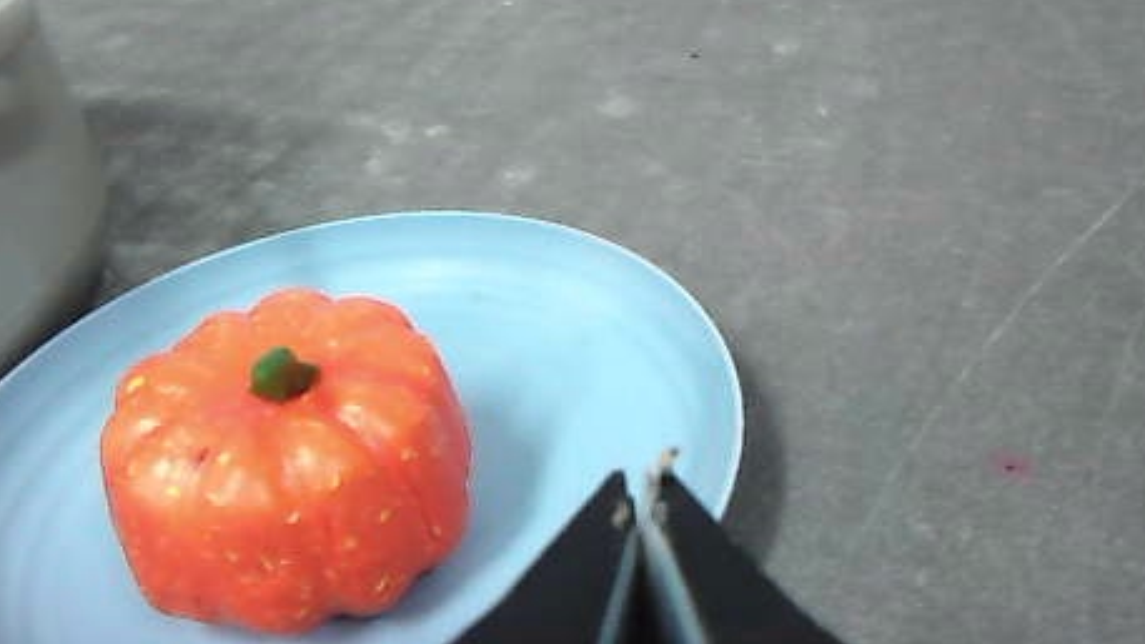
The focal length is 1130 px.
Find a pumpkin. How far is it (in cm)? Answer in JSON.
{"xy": [284, 449], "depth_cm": 23.2}
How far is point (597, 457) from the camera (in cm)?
29.7
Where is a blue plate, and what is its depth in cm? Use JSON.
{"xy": [585, 362], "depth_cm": 32.6}
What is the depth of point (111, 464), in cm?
24.0
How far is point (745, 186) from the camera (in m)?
0.41
